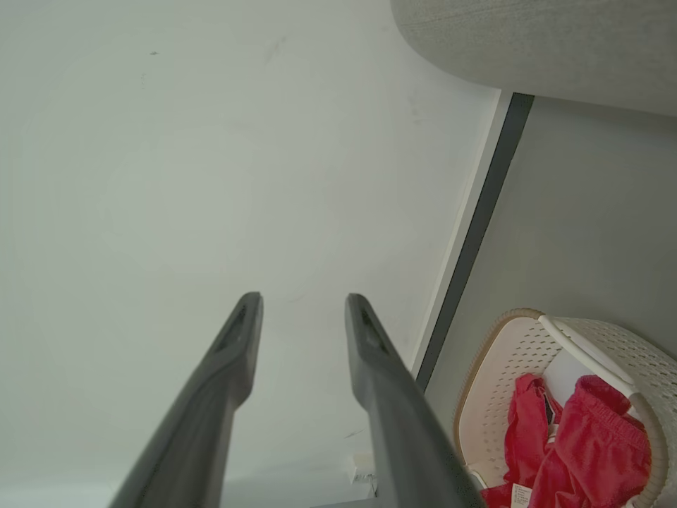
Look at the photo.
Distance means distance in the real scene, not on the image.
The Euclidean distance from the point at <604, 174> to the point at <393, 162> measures 29.8cm.
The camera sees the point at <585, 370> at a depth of 44.3cm.
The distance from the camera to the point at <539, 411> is 47.5cm.
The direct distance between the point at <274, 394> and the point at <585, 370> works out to 61.7cm.
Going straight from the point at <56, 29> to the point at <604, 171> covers 75.7cm.
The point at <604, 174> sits 49.7cm from the camera.
